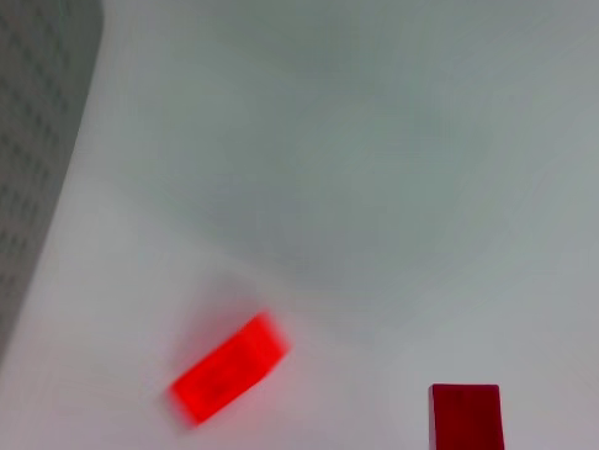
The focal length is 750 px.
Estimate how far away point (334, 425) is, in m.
0.247
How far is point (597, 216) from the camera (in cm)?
26.5
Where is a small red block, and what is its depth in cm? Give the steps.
Location: (248, 356)
Edge pixels: (182, 408), (276, 333)
Size in pixels = sqrt((276 - 182)^2 + (408 - 333)^2) = 120 px
Physical size ≈ 3.8 cm
Distance = focal length * physical size / size in pixels = 750 * 3.8 / 120 = 23.8 cm
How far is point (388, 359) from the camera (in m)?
0.252
